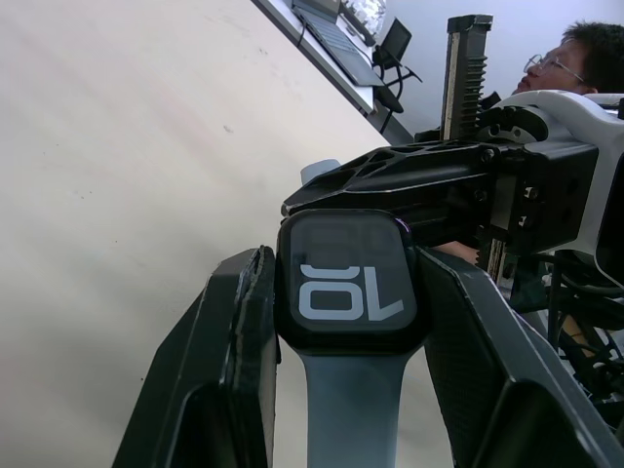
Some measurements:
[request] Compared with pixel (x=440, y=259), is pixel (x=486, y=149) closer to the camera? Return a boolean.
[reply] False
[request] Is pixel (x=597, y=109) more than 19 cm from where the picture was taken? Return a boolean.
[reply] False
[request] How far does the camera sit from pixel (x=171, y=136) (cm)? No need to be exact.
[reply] About 24 cm.
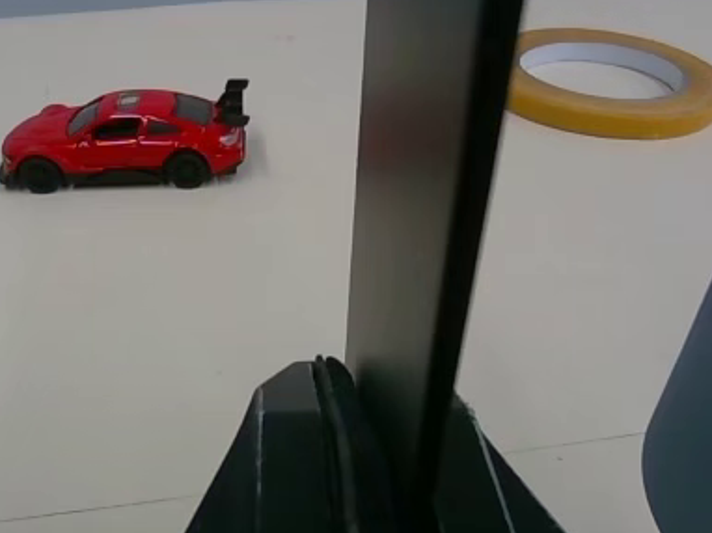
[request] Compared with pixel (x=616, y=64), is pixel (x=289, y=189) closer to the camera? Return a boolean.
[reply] True
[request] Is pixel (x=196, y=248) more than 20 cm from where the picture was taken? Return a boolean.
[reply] True
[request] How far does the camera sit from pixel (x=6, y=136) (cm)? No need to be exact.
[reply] About 30 cm.
